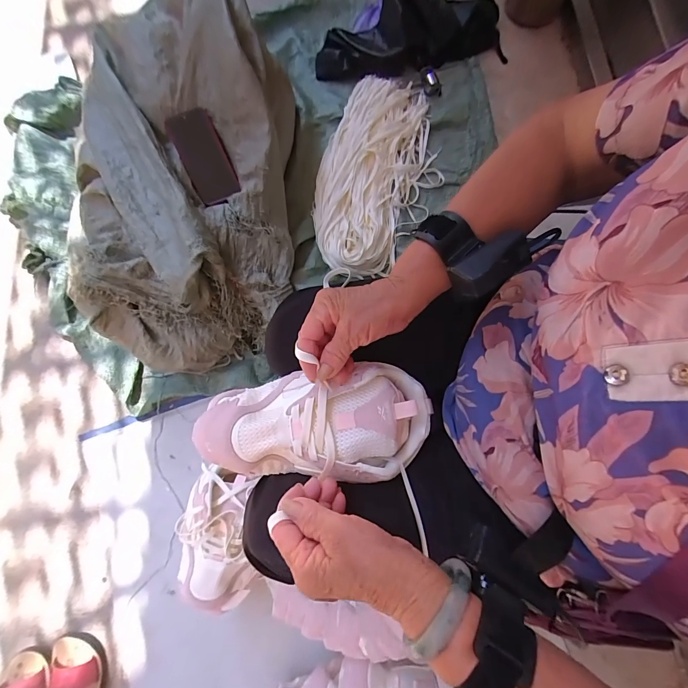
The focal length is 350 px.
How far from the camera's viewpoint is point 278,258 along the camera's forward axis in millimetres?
742

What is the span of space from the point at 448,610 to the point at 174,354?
634 millimetres

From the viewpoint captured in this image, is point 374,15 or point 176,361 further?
point 374,15

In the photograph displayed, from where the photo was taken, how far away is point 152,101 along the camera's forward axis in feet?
2.151

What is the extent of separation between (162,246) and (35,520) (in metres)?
0.635

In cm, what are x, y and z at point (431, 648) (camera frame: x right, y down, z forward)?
(5.5, 18.8, 21.7)

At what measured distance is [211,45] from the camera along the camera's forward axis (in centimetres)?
60.7

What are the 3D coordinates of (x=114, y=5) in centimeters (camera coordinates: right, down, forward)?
(-67.0, -99.7, 104.3)

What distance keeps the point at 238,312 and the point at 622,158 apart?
25.05 inches

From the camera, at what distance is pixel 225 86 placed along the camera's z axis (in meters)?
0.621

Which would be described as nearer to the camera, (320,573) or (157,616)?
(320,573)

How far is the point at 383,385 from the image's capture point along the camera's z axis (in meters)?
0.353

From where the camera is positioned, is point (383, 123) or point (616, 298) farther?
point (383, 123)

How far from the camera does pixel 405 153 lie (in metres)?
0.859

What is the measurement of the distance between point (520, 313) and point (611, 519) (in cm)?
17.6

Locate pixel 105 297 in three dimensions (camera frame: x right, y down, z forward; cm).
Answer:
(-41.2, -8.4, 63.2)

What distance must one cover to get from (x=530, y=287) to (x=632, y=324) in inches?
5.14

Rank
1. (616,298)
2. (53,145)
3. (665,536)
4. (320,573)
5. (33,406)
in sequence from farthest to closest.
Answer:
(53,145), (33,406), (320,573), (616,298), (665,536)

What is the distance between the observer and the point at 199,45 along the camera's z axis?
607 mm

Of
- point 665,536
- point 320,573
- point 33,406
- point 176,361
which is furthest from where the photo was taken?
point 33,406

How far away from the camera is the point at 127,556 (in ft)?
2.420

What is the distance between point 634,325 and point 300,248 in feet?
2.302

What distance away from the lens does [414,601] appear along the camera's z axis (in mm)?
226
